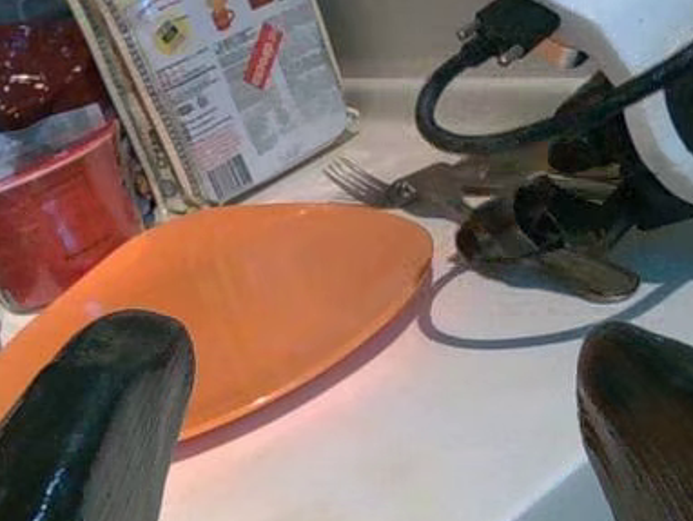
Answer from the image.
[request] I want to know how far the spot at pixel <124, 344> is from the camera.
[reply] Approx. 8.4 cm
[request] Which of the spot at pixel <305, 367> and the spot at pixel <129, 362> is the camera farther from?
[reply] The spot at pixel <305, 367>
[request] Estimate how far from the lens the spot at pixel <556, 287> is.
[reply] Approx. 28.6 cm
